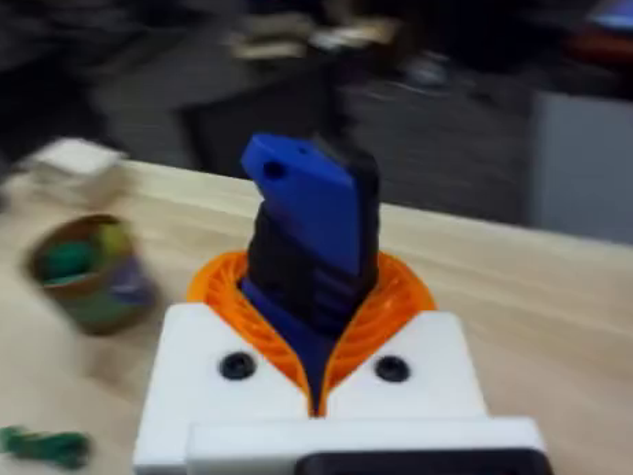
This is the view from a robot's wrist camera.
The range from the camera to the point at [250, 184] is 87.6 cm.
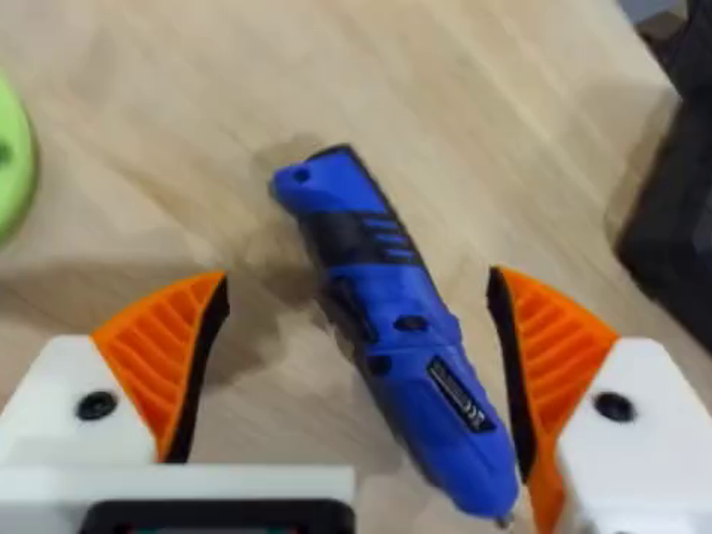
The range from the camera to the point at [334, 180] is 23.6 cm.
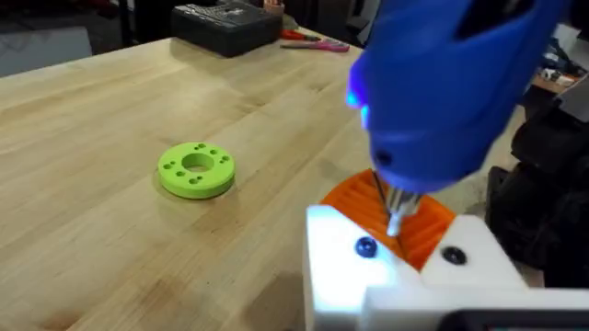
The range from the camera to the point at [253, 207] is 38.7 cm.
